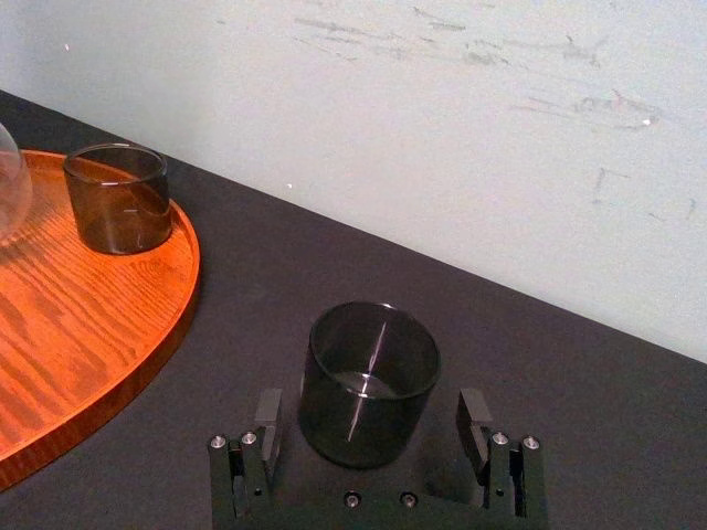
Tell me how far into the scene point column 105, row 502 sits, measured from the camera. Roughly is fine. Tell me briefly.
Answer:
189 mm.
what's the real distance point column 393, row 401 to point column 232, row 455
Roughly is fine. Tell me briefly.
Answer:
roughly 74 mm
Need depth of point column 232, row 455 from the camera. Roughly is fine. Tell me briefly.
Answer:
Somewhere near 148 mm.
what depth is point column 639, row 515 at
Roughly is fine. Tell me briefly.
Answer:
228 mm or so.
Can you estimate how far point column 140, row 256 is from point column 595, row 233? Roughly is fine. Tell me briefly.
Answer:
My estimate is 349 mm.
